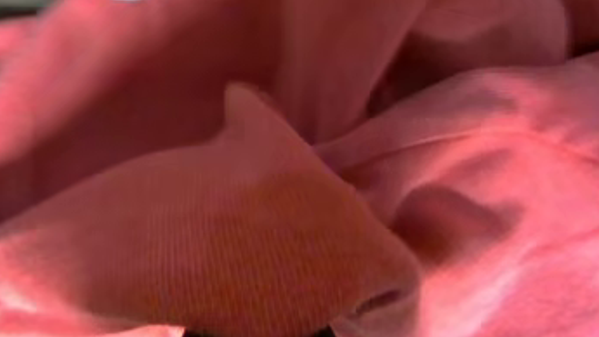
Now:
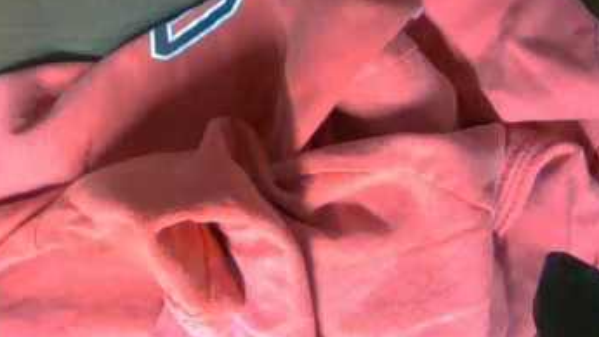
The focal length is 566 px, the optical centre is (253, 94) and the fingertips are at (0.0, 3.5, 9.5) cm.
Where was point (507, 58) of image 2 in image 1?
out of view
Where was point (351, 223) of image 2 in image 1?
[451, 222]
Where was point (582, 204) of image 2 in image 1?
out of view
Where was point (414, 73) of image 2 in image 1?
out of view
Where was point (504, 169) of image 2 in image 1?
out of view
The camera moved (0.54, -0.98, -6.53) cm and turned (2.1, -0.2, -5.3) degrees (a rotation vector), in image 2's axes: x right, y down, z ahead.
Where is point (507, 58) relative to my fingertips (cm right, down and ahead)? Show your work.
Match in image 1: out of view, so can't triangulate
Depth ~ 19.6 cm
Right of the camera = (x - centre x) * depth / focal length = (507 - 253) * 19.6 / 566 = 8.8 cm
Down from the camera = (y - centre y) * depth / focal length = (58 - 94) * 19.6 / 566 = -1.2 cm
From the fingertips = (right, down, depth) - fingertips = (8.8, -1.2, 19.6) - (0.0, 3.5, 9.5) = (8.8, -4.7, 10.1) cm
Would closing now pinch that exact spot? no
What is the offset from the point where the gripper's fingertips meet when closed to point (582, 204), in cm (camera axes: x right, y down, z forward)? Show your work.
Match in image 1: out of view, so can't triangulate
Depth ~ 20.0 cm
Right of the camera ~ 11.8 cm
Down from the camera ~ 3.9 cm
From the fingertips = (right, down, depth) - fingertips = (11.8, 3.9, 20.0) - (0.0, 3.5, 9.5) = (11.8, 0.4, 10.5) cm
Would closing now pinch that exact spot? no
